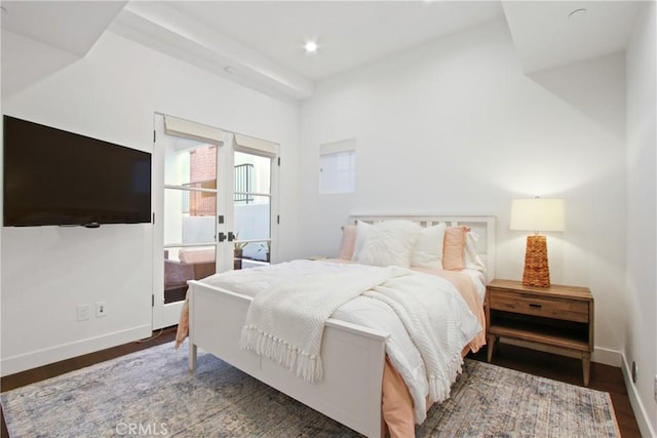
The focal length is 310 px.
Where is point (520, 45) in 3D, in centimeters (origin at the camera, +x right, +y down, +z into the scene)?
(148, -134, 241)

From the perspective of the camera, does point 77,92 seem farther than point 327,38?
No

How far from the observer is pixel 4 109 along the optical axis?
2.24 m

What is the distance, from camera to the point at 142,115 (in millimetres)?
2988

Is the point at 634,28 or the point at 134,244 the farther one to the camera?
the point at 134,244

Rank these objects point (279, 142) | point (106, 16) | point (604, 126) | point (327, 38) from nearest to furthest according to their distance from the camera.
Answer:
point (106, 16)
point (604, 126)
point (327, 38)
point (279, 142)

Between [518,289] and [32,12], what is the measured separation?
389 centimetres

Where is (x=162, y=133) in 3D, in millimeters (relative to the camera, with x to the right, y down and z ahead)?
(-1664, -855, 3146)

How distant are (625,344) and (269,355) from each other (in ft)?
8.71

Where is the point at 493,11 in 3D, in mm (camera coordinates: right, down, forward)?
(1532, -1928, 2914)

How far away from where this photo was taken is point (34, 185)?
2.15m

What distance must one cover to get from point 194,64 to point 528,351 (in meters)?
4.32

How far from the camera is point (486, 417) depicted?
179cm

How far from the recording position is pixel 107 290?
2.77 meters

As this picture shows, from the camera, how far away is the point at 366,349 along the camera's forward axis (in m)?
1.36

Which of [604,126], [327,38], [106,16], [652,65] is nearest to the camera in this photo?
[652,65]

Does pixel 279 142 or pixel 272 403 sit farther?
pixel 279 142

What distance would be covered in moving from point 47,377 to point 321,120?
3.82m

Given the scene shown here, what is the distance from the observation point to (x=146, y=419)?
69.6 inches

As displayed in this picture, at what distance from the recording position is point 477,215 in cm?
305

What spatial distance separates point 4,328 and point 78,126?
161 centimetres

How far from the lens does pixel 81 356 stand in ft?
8.49

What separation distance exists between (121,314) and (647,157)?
13.3 feet
